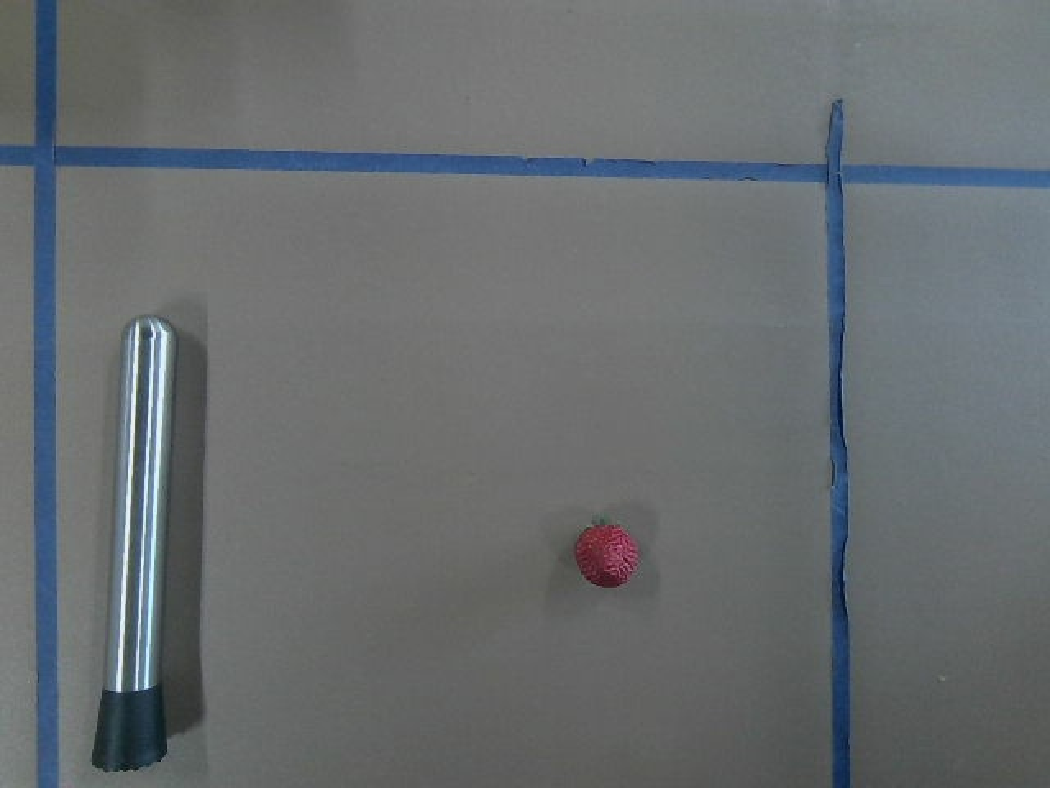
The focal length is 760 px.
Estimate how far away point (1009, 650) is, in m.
0.414
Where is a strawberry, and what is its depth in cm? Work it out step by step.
Pixel: (607, 550)
Endpoints: (583, 532), (628, 577)
Apparent size = sqrt((628 - 583)**2 + (577 - 532)**2) = 64 px
True size ~ 3.0 cm
Distance = focal length * true size / apparent size = 760 * 3.0 / 64 = 35.6 cm
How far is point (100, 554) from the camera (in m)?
0.368
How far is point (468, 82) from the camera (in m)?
0.388
